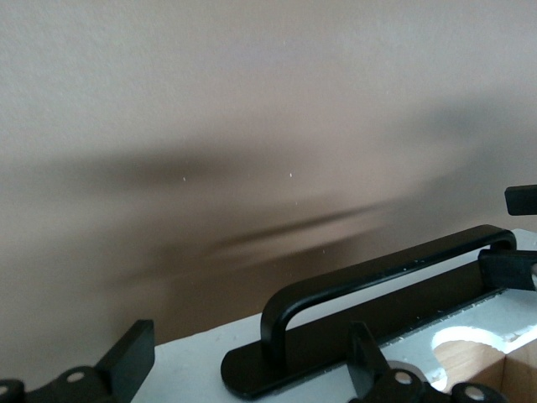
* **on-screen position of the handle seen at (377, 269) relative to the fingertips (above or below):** above
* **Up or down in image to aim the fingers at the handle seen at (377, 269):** up
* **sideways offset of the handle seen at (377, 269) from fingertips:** 66 millimetres to the right
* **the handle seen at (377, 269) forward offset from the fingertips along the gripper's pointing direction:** 7 millimetres
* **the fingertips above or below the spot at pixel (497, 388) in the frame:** above
